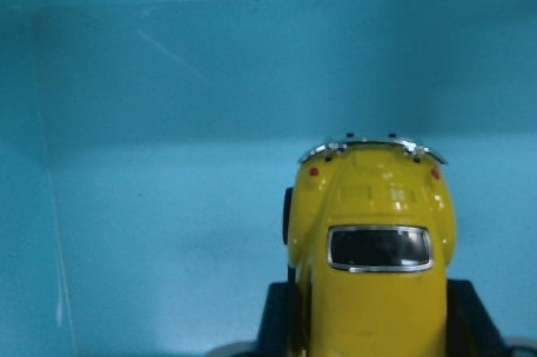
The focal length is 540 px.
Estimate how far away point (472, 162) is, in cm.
22.2
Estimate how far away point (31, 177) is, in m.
0.23
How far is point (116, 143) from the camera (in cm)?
23.1
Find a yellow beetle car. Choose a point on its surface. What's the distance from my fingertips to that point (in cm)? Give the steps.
Where the fingertips would meet: pixel (370, 316), depth ≈ 16.0 cm
Yellow beetle car: pixel (369, 213), depth ≈ 13.8 cm
Ahead = object depth - fingertip depth = 13.8 - 16.0 = -2.2 cm
Right of the fingertips ≈ -0.2 cm
Down from the fingertips ≈ -3.4 cm
Total distance = √(ahead² + right² + down²) = √((-2.2)² + (-0.2)² + (-3.4)²) = 4.1 cm
